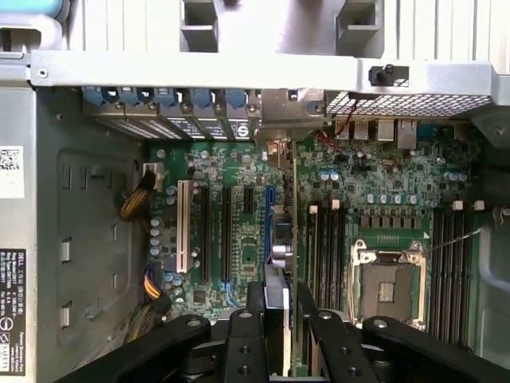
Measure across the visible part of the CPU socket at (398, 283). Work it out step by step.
Physical span ≈ 7.7 cm
Opposite edges: (348, 282), (426, 285)
Span in pixels = sqrt((426 - 348)^2 + (285 - 282)^2) = 78 px
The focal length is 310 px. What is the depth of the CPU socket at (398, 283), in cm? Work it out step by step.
Depth = focal length * physical span / span in pixels = 310 * 7.7 / 78 = 30.6 cm
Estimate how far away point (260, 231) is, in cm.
30.3
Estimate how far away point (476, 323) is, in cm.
30.3
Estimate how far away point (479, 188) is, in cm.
30.2
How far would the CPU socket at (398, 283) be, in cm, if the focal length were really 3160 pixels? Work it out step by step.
Depth = focal length * physical span / span in pixels = 3160 * 7.7 / 78 = 311.9 cm
